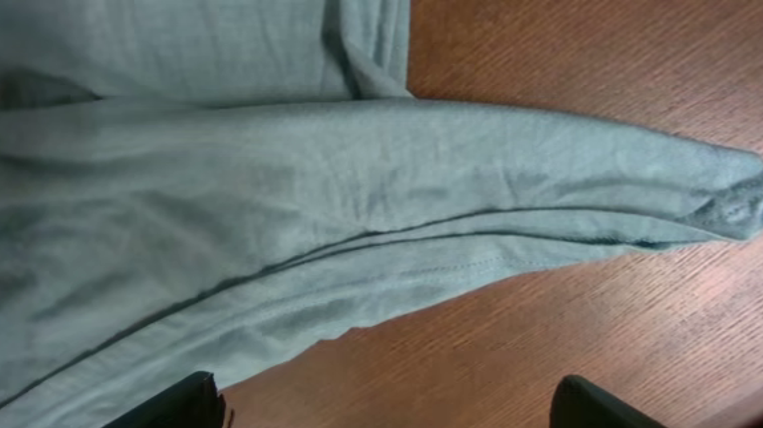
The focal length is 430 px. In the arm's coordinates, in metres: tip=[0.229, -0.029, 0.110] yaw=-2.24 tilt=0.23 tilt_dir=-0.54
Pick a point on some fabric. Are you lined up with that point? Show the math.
Fabric: pixel (219, 213)
Spot straight below the gripper: (394, 259)
Error right in the image ≈ -0.085 m
Error up in the image ≈ 0.022 m
Image right, in the arm's axes = (cos(yaw), sin(yaw)) = (cos(-2.24), sin(-2.24)) = (-0.620, -0.784)
Image up, in the arm's axes = (-sin(yaw), cos(yaw)) = (0.784, -0.620)
Move = error right × image right + error up × image up = -0.085 × (-0.620, -0.784) + 0.022 × (0.784, -0.620) = (0.070, 0.053) m
New position = tip + move = (0.229, -0.029) + (0.070, 0.053) = (0.299, 0.024) m
Length of the move = √(0.070² + 0.053²) = 0.088 m
Lined up (within 0.02 m)? 0.088 ≥ 0.02, so no
